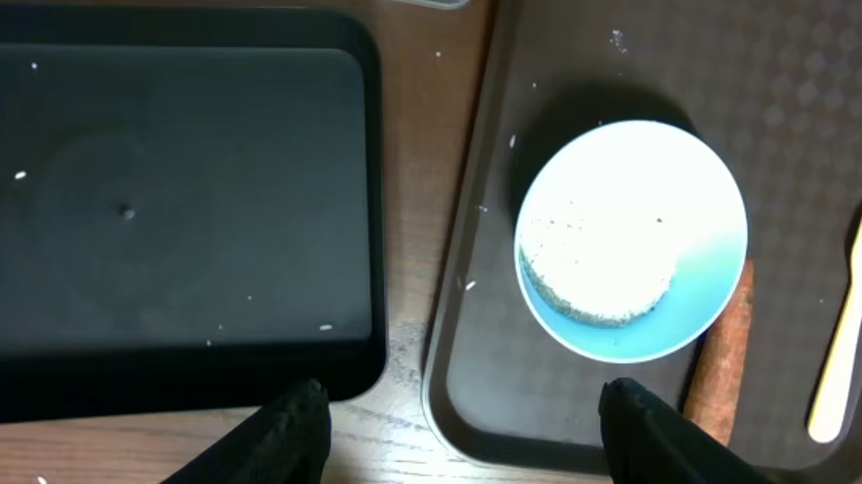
Prompt: If the bowl at (630, 237) were nudged toward the picture's centre line, which way would it travel, right or left?
A: left
B: right
Response: A

Prompt: Is the black tray at (181, 115) more or less of a hazard to an arm working on the right side of the view than to one on the left?
A: more
B: less
Response: B

